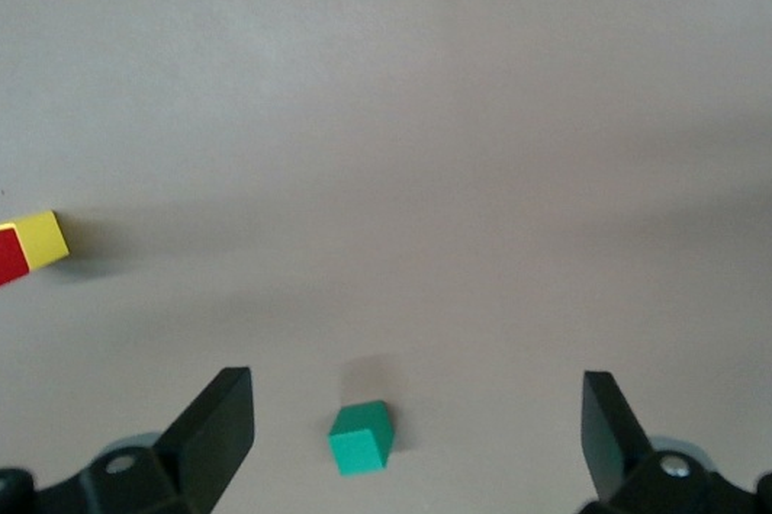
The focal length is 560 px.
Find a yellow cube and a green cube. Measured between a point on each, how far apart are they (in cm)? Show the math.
Yellow cube: pixel (44, 238), depth ≈ 56.7 cm
Green cube: pixel (362, 436), depth ≈ 55.8 cm
Difference across the image ≈ 38.1 cm
Depth difference = 56.7 - 55.8 = 0.9 cm
Distance = √(difference across the image² + depth difference²) = √(38.1² + 0.9²) = 38.1 cm
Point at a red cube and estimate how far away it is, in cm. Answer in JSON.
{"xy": [6, 256], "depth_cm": 52.5}
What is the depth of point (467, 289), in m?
0.56
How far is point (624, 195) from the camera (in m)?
0.53
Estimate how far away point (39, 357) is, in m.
0.62
